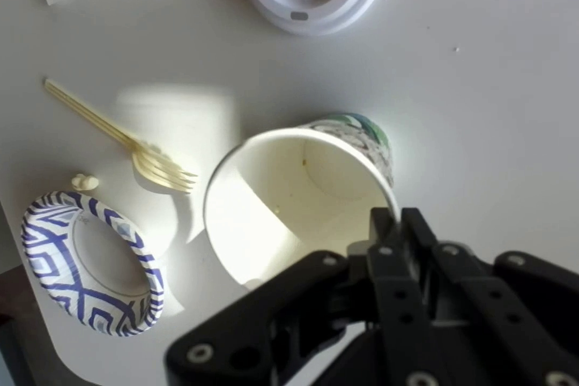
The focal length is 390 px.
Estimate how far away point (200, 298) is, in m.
0.379
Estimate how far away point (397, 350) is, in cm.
7.6
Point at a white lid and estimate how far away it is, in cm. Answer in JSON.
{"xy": [319, 22], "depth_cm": 23.5}
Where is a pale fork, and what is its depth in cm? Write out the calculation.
Position in the image: (126, 140)
Opposite edges: (46, 90), (191, 190)
Span in pixels = √((191 - 46)² + (190 - 90)²) = 176 px
Real span ≈ 15.1 cm
Depth = focal length × real span / span in pixels = 390 × 15.1 / 176 = 33.5 cm
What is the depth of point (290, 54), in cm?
25.6
